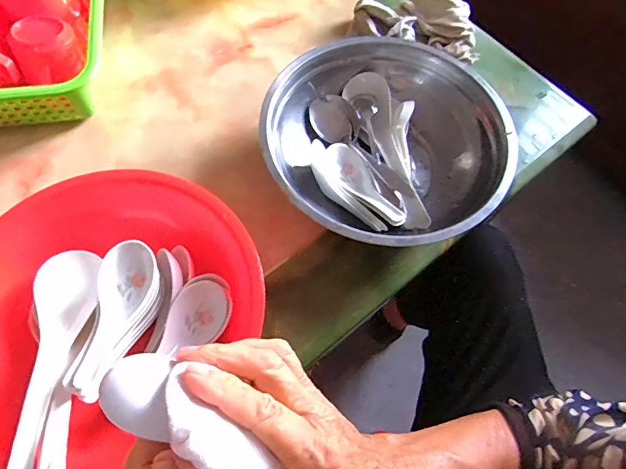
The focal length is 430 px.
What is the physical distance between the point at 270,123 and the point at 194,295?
0.632ft

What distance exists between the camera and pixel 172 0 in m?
0.61

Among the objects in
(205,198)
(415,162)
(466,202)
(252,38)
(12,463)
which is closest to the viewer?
(12,463)

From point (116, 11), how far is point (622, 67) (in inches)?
42.25

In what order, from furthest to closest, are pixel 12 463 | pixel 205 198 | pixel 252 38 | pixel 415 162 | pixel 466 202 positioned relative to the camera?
pixel 252 38 → pixel 415 162 → pixel 466 202 → pixel 205 198 → pixel 12 463

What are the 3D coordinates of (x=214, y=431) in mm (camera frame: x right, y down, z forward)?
(-47, 93, 203)

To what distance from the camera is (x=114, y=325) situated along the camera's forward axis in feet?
1.18

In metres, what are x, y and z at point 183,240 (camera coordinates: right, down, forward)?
(-0.124, 0.006, 0.412)

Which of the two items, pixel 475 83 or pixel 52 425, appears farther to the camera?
pixel 475 83

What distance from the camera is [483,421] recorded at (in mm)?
321

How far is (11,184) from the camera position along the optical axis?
0.47 m

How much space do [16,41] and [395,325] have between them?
709 millimetres

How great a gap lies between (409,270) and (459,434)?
7.38 inches

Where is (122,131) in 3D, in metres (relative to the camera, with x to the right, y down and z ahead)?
(-0.226, -0.122, 0.509)

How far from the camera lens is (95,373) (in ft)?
1.05

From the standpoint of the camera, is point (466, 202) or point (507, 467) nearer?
point (507, 467)

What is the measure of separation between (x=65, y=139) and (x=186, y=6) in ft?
0.87

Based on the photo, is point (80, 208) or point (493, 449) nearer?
point (493, 449)

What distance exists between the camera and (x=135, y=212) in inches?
15.88

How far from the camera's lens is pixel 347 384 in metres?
0.84

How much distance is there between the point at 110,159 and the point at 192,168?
0.313ft

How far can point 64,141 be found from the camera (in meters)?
0.50

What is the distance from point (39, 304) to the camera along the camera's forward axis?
1.205 feet
